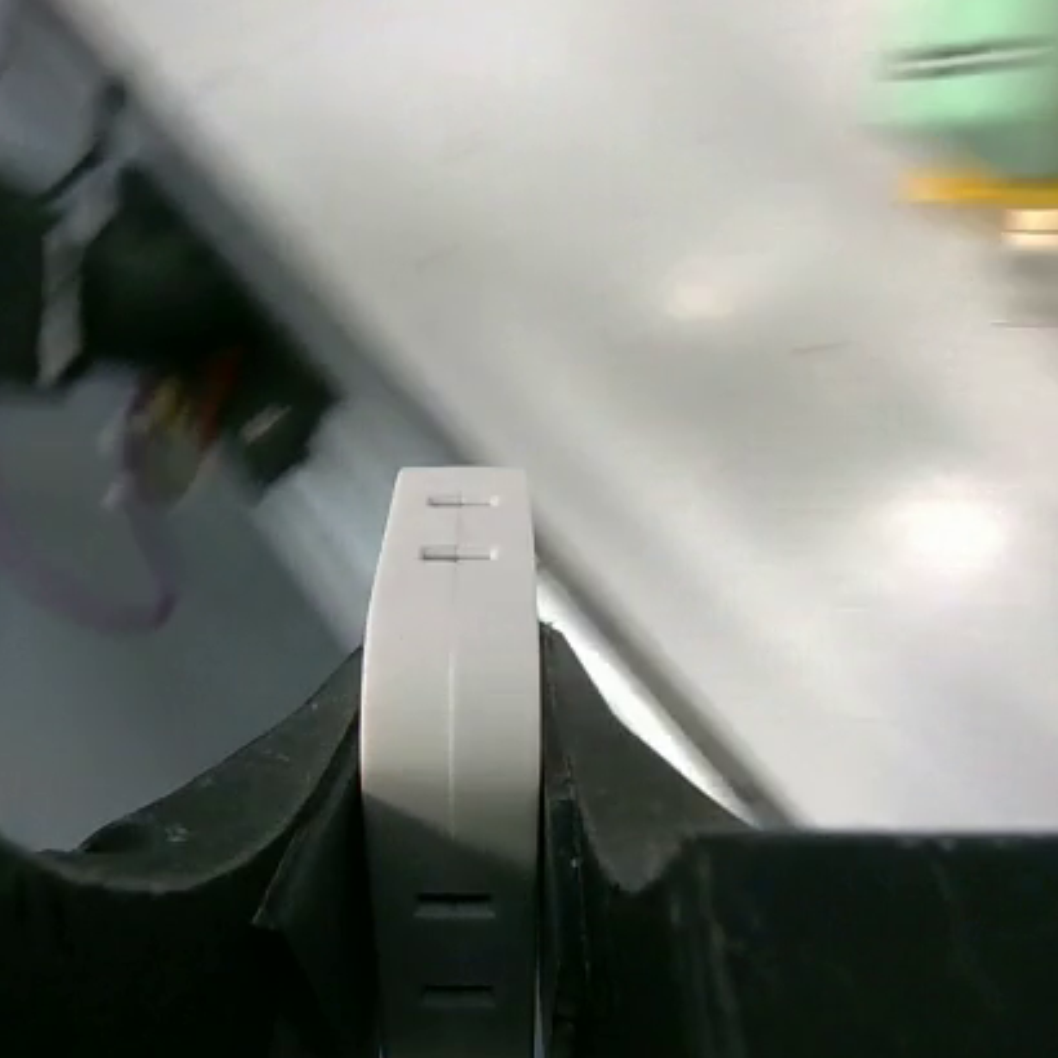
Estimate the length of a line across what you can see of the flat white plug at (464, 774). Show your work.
True span ≈ 1.7 cm
Opposite edges: (362, 774), (540, 774)
Span in the image = 540 − 362 = 178 px
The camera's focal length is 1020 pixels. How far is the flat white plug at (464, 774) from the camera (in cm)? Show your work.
Depth = focal length × true span ÷ span in the image = 1020 × 1.7 ÷ 178 = 9.7 cm
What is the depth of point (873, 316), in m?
0.28
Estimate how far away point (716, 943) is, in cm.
3.8
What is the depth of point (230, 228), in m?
0.48
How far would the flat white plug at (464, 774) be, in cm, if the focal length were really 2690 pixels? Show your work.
Depth = focal length × true span ÷ span in the image = 2690 × 1.7 ÷ 178 = 25.7 cm
